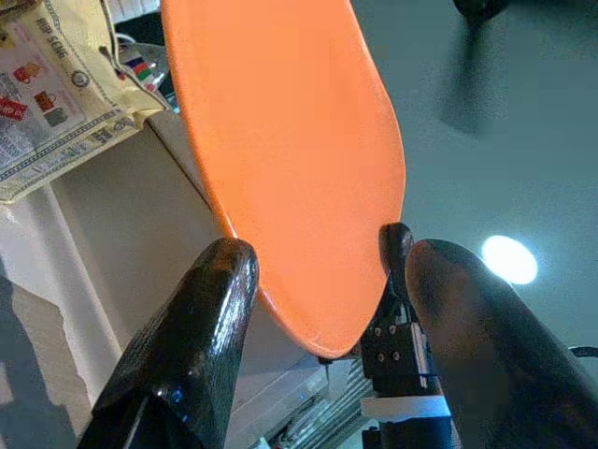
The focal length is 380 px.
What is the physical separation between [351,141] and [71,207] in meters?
0.401

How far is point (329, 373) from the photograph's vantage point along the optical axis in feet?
1.278

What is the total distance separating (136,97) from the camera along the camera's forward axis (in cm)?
42.4

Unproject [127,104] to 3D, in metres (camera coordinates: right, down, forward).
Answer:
(-0.190, -0.129, 0.405)

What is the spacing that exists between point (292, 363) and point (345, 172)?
238mm

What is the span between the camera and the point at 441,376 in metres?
0.084

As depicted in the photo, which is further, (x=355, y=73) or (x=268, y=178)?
(x=355, y=73)

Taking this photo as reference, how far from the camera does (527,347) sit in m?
0.061

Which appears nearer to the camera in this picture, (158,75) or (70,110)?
(70,110)

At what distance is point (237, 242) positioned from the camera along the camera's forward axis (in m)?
0.093

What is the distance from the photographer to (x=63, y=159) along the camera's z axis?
1.334 ft

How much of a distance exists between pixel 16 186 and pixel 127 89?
0.513 feet

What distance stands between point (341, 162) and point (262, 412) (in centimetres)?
27.5

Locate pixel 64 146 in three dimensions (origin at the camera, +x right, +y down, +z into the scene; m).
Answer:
(-0.244, -0.079, 0.381)

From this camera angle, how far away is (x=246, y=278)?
85mm

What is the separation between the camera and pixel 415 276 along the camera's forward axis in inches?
3.96

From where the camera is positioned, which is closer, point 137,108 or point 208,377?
point 208,377

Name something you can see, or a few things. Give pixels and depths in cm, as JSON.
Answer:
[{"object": "printed bag", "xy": [56, 102], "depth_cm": 36.8}]
